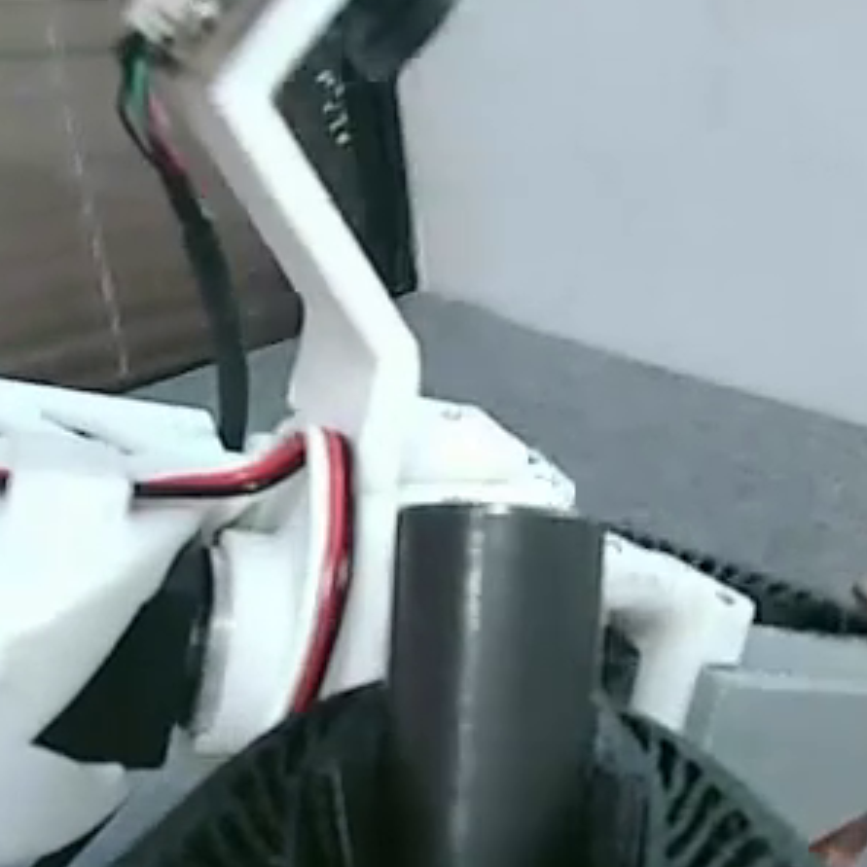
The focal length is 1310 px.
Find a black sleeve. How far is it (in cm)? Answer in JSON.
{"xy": [494, 699], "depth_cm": 11.3}
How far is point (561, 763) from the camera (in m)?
0.115
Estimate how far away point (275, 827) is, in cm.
10.6
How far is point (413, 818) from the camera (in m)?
0.114
